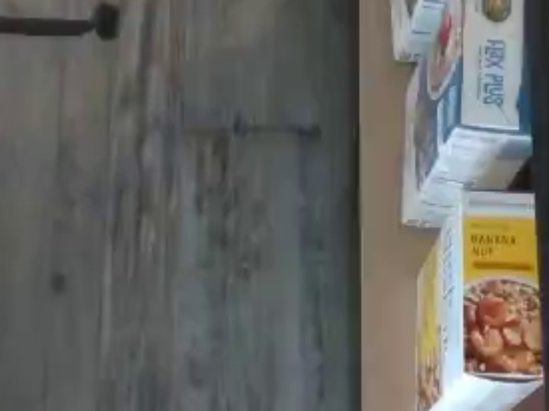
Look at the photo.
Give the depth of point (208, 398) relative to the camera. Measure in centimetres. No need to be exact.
around 105 cm
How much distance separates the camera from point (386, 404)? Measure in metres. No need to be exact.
around 0.98 m
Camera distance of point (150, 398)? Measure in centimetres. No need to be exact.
around 105 cm
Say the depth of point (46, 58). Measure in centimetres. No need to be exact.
around 117 cm
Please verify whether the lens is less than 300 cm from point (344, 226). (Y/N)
Y
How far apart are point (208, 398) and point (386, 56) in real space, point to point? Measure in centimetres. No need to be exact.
around 34 cm
